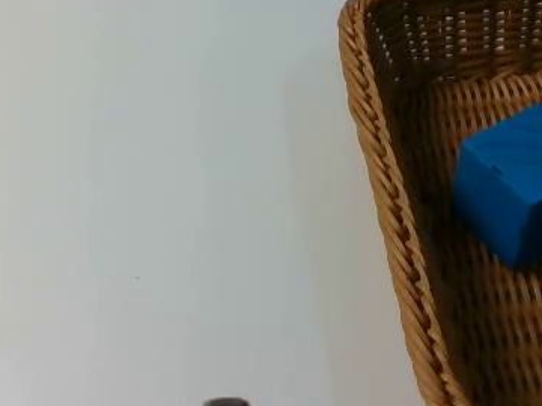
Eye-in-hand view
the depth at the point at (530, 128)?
18.4 in.

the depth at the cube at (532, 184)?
17.4 in.

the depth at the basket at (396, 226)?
16.9 in.

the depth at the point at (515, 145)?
18.1 in.

